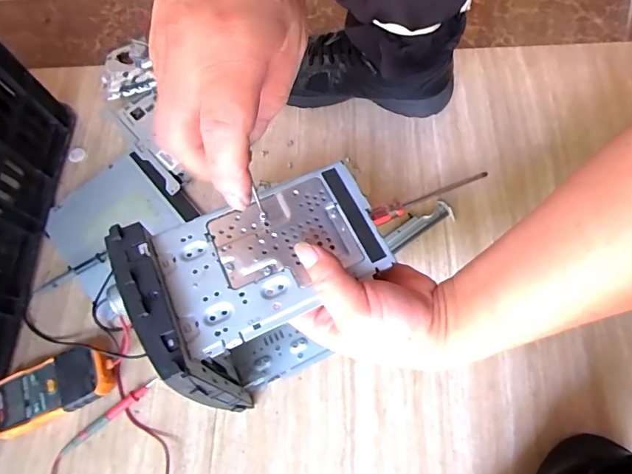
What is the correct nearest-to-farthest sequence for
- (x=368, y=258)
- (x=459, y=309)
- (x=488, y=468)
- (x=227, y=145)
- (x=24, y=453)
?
(x=227, y=145) → (x=459, y=309) → (x=368, y=258) → (x=488, y=468) → (x=24, y=453)

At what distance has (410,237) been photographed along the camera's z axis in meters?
0.480

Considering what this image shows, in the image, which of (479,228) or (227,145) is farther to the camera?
(479,228)

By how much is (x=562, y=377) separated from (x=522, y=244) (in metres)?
0.258

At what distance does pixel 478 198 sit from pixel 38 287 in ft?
1.758

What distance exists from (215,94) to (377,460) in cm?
37.4

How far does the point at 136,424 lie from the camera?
17.67 inches

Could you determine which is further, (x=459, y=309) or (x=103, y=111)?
(x=103, y=111)

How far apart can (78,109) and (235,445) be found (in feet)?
1.651

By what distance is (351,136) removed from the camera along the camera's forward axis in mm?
553

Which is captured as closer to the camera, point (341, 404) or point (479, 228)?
point (341, 404)

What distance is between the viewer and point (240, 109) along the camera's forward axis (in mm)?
188

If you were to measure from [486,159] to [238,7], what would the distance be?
413 millimetres

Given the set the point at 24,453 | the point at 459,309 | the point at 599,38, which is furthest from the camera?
the point at 599,38

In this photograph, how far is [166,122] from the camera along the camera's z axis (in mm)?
205

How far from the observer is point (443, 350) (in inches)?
10.11

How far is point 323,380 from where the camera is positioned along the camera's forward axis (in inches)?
17.38

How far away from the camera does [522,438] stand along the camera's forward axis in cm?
40.1

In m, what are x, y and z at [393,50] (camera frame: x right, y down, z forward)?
(0.081, -0.193, 0.430)

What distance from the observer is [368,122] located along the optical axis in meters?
0.559

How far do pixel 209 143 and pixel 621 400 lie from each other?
0.462 m

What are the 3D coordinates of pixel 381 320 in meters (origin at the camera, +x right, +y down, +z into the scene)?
(0.040, 0.051, 0.254)

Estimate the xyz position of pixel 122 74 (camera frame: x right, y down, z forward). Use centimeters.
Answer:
(-26.3, -22.2, 59.3)
